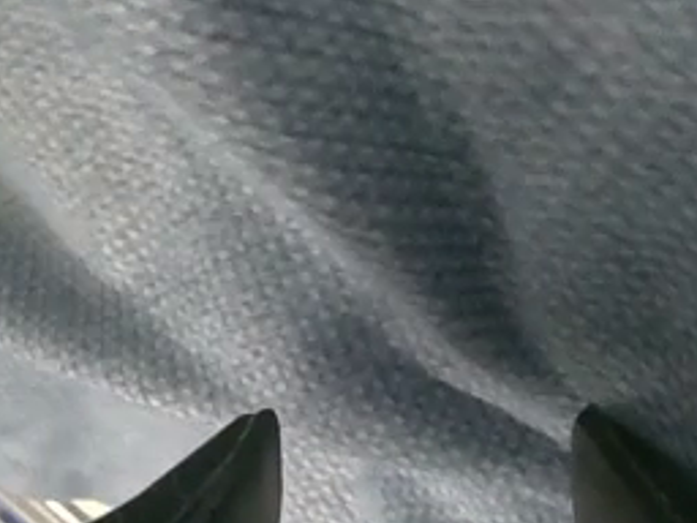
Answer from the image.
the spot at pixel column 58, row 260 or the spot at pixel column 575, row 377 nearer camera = The spot at pixel column 575, row 377
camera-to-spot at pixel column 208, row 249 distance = 164 mm
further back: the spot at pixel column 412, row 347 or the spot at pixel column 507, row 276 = The spot at pixel column 412, row 347
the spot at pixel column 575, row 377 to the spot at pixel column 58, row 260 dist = 101 mm
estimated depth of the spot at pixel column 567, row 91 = 103 mm
